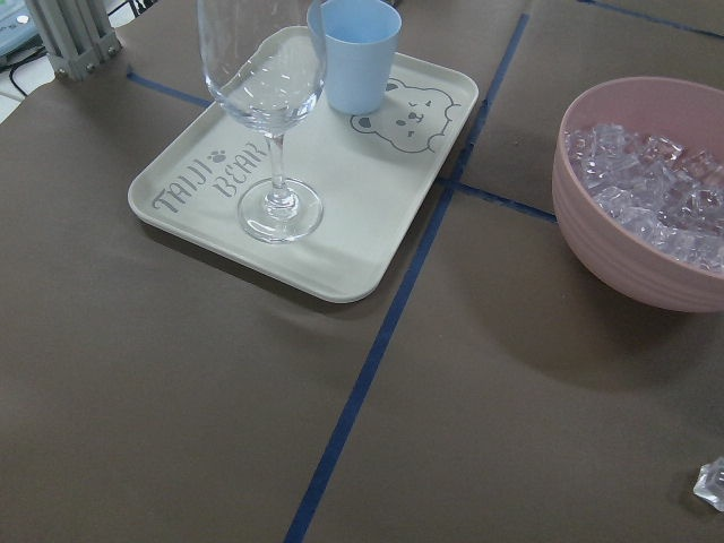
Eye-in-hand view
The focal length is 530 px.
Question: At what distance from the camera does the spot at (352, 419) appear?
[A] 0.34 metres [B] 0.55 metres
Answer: A

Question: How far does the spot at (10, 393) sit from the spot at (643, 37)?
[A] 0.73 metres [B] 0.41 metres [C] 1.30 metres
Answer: A

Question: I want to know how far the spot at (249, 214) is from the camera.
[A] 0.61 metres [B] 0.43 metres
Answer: B

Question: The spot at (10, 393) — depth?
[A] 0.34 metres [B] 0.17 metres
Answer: A

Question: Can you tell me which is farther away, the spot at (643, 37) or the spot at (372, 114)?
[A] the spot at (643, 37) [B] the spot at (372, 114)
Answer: A

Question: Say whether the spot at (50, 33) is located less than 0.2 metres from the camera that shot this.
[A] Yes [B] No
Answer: B

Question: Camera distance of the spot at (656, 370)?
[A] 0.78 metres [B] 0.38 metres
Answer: B

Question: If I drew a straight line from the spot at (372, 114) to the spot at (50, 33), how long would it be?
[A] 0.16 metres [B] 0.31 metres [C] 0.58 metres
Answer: B

